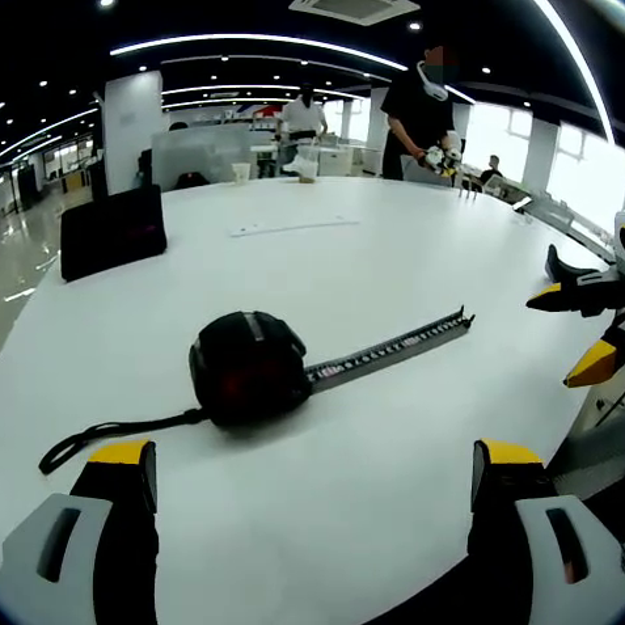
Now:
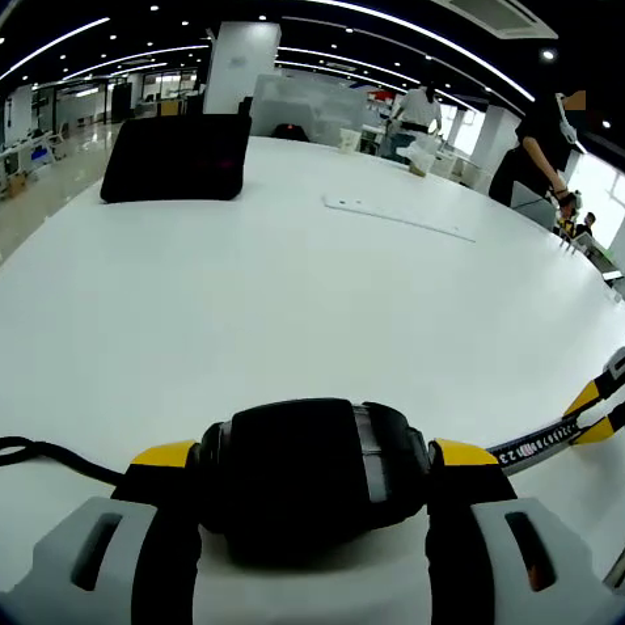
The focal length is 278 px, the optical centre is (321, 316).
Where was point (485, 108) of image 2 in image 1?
[369, 92]
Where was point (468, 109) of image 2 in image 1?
[353, 99]
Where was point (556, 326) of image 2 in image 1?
[444, 262]
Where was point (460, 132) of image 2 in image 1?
[351, 123]
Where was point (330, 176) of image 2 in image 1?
[232, 210]
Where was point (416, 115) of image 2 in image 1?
[300, 124]
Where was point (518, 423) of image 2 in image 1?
[405, 332]
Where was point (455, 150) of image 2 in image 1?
[350, 141]
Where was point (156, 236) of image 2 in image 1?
[119, 294]
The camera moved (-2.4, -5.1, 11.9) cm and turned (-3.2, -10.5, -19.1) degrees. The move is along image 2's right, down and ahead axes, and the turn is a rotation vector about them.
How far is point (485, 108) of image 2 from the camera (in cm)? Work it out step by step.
In image 1: (369, 92)
Lens distortion: too large to triangulate
Depth by eye ~ 409.1 cm
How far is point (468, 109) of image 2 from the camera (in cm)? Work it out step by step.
In image 1: (353, 99)
Lens distortion: too large to triangulate
Depth by eye ~ 438.7 cm
